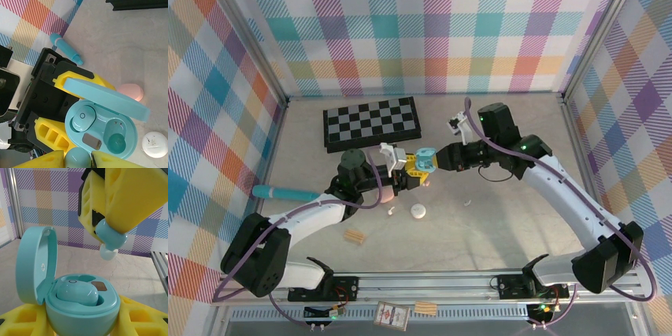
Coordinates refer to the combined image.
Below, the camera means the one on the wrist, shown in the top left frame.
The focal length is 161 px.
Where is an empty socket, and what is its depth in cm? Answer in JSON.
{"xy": [116, 142], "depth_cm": 11.5}
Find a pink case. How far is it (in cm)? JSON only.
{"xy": [130, 91], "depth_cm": 36.3}
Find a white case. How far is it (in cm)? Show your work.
Pixel: (155, 144)
Edge pixels: (155, 131), (155, 157)
Apparent span = 157 - 131 = 26 px
True span ≈ 5.0 cm
Depth = focal length · true span / apparent span = 161 · 5.0 / 26 = 31.0 cm
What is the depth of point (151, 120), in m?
0.340
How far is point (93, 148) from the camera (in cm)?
12.1
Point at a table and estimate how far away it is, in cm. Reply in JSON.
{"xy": [159, 49], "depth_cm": 36.7}
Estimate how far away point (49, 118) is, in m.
0.163
